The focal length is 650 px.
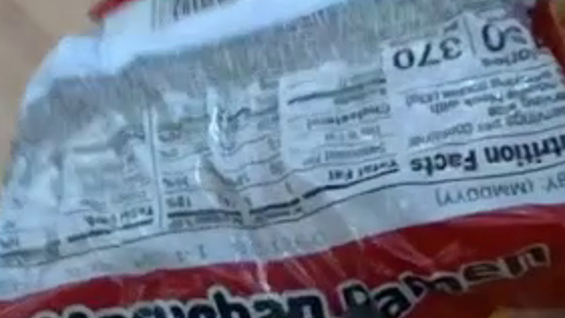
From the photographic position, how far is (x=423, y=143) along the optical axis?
12.2cm

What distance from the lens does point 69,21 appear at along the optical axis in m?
0.240

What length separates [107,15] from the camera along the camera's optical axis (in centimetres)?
15.7

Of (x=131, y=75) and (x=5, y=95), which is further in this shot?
(x=5, y=95)

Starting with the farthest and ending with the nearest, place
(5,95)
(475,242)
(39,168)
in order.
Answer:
(5,95)
(39,168)
(475,242)

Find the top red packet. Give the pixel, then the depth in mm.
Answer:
(310, 176), 123 mm

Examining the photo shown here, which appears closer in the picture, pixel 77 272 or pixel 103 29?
pixel 77 272

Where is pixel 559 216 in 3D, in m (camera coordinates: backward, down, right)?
(-0.113, 0.010, 0.047)

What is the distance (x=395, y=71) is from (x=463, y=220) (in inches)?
1.30

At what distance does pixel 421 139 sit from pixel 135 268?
0.058 meters

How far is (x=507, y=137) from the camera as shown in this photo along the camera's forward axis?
0.120m

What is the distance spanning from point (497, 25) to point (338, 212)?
48 millimetres

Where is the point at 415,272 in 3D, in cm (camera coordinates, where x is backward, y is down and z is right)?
(-11.6, 2.0, 2.4)

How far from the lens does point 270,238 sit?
0.394ft

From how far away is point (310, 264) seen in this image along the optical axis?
0.386ft

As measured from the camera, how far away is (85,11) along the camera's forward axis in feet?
0.790

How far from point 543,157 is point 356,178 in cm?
3.3

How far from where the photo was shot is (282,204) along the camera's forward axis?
0.399 feet
